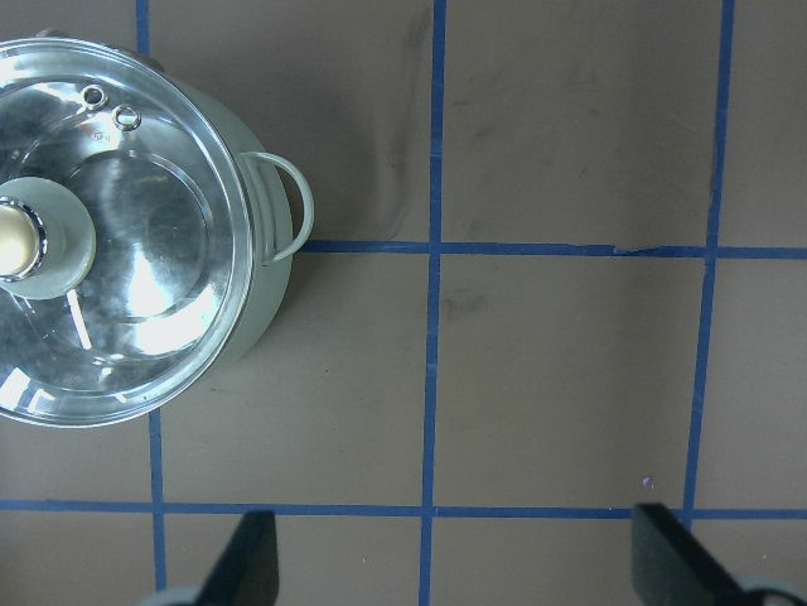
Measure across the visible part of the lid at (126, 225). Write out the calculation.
True size ≈ 22.6 cm
Endpoints: (126, 53), (126, 417)
Size in pixels = 417 − 53 = 364 px
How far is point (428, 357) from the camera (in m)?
0.512
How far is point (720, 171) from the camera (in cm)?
49.1
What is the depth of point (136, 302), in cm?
43.5
